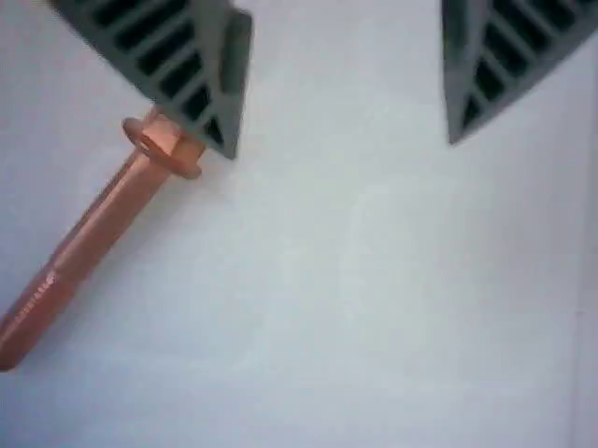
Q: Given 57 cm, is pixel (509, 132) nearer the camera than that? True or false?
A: True.
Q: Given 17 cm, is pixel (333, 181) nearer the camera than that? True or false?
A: False.
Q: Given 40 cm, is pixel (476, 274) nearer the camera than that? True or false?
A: True.
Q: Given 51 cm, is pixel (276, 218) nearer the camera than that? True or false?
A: True.
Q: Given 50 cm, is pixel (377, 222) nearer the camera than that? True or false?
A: True.
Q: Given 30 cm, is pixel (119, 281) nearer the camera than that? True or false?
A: True.
